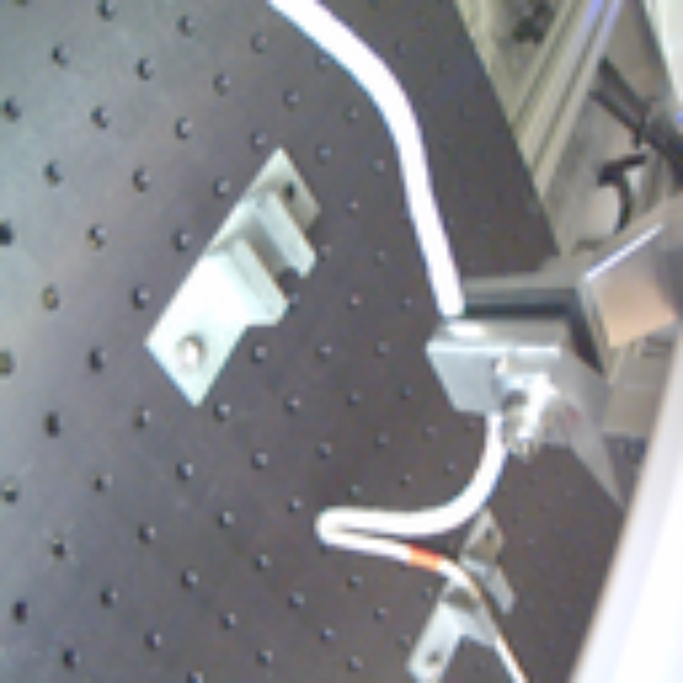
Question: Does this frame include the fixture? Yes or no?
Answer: yes

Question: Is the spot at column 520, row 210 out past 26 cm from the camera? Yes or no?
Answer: yes

